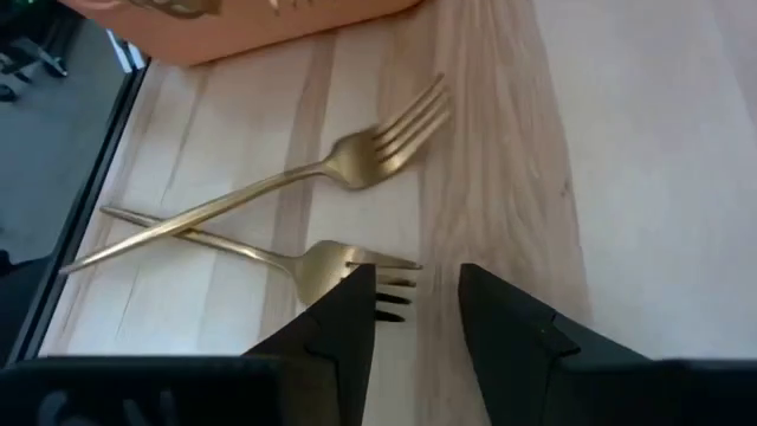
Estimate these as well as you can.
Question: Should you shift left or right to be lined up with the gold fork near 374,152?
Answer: left

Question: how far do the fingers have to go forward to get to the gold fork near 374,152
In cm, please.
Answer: 4.3 centimeters

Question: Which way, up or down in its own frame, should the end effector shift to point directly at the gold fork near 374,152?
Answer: up

